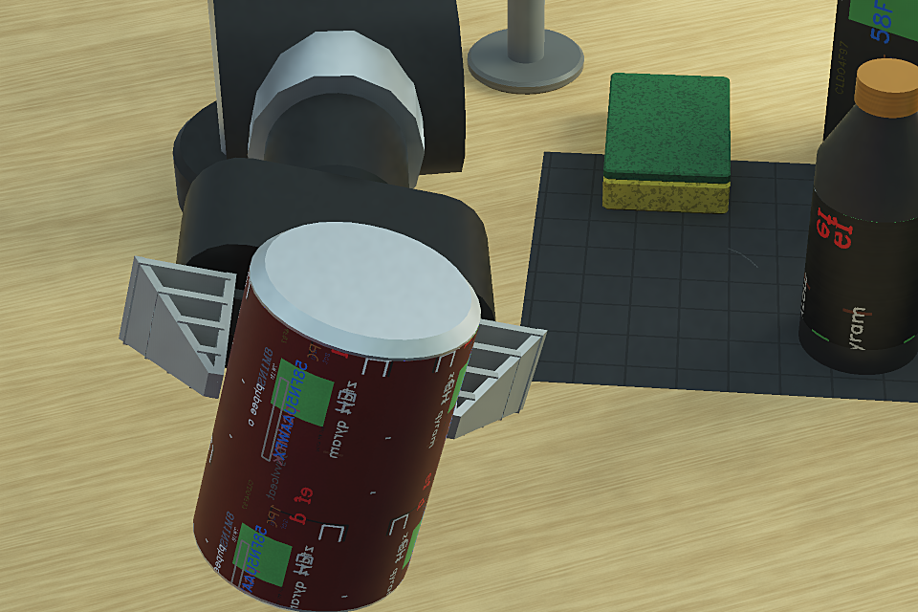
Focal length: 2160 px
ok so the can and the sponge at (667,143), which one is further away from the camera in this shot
sponge

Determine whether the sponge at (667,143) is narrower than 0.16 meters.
yes

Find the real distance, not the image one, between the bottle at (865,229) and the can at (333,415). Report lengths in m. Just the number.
0.396

